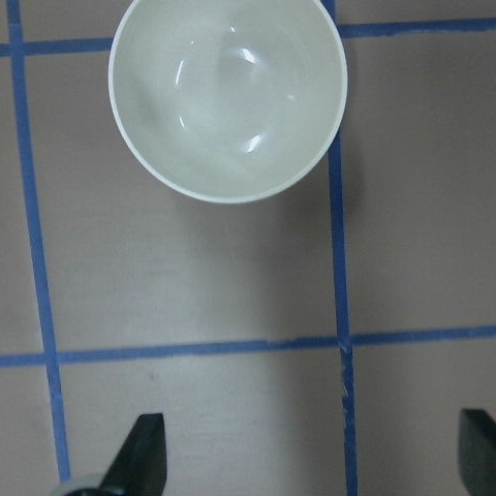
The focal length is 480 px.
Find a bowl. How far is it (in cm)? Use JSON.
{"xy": [228, 88], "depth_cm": 37.0}
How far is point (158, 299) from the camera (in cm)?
39.0
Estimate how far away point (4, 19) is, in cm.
36.1
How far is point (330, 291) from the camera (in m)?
0.392
